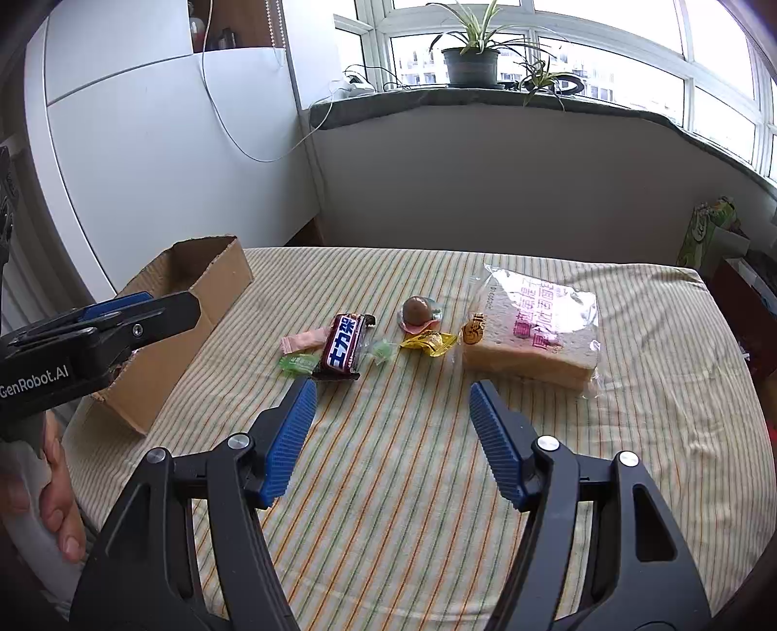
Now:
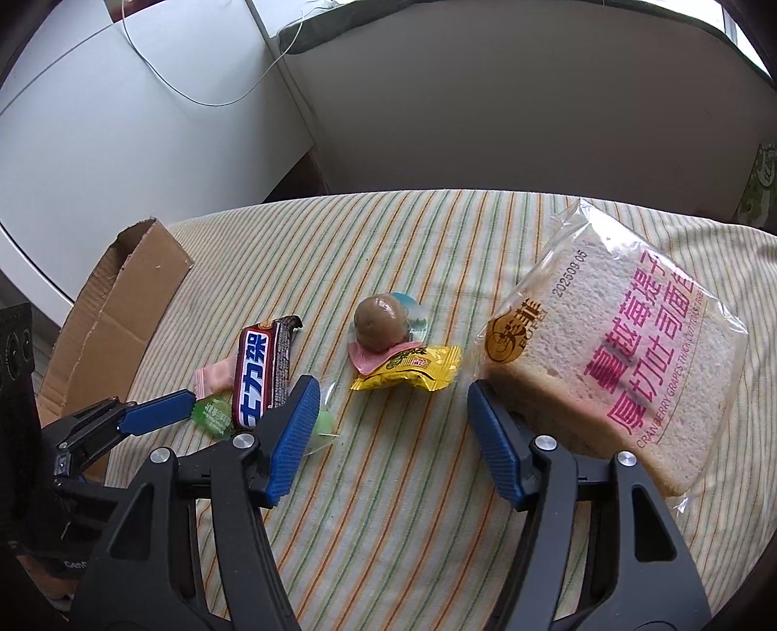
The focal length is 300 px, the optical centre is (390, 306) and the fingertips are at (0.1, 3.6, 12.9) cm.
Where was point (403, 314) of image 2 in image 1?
[430, 306]
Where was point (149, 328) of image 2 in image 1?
[217, 318]
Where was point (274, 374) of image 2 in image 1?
[356, 340]
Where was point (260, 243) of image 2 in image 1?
[320, 270]
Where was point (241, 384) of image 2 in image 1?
[332, 343]
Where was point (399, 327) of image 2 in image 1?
[429, 312]
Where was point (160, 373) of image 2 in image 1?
[233, 346]
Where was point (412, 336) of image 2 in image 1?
[434, 317]
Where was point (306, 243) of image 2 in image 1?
[358, 273]
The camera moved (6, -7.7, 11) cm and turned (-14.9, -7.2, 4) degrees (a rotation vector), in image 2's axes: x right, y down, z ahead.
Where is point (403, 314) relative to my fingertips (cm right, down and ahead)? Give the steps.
Match in image 1: (430, 306)
Lens distortion: small
With the camera's turn undone = (430, 306) rotated by (14.9, 7.2, -4) degrees = (469, 221)
Disparity in y = 221 - 314 = -93 px
Pixels from centre = 221 - 306 = -85 px
Depth = (focal length · move down - pixels from centre · move ahead) / disparity = (300 · (-7.7) - (-85) · 11) / (-93) = (-2310 - (-935)) / (-93) = -1375 / (-93) = 14.8 cm
Right of the camera = (x - centre x) · depth / focal length = (403 - 390) · 14.8 / 300 = 0.6 cm
Down from the camera = (y - centre y) · depth / focal length = (314 - 306) · 14.8 / 300 = 0.4 cm
Offset = (right, down, depth) - fingertips = (0.6, 0.4, 14.8) - (0.1, 3.6, 12.9) = (0.5, -3.2, 1.9) cm
Is that point where the fingertips would close? no
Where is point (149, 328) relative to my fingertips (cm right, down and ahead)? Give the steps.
Match in image 1: (217, 318)
Lens distortion: too large to triangulate
Depth by eye ≈ 20.5 cm
Right of the camera ≈ -21.7 cm
Down from the camera ≈ 1.9 cm
Offset = (right, down, depth) - fingertips = (-21.7, 1.9, 20.5) - (0.1, 3.6, 12.9) = (-21.8, -1.7, 7.6) cm
Is that point where the fingertips would close? no
